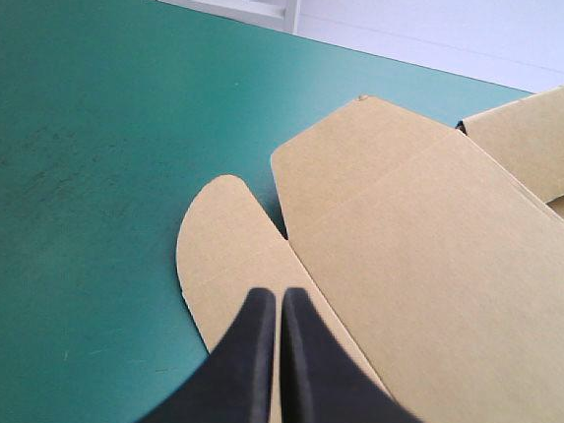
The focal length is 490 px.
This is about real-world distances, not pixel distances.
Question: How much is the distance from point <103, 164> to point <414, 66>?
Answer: Roughly 17.6 inches

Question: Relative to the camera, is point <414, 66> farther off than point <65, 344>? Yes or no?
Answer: Yes

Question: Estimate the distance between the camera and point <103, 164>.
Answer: Roughly 19.5 inches

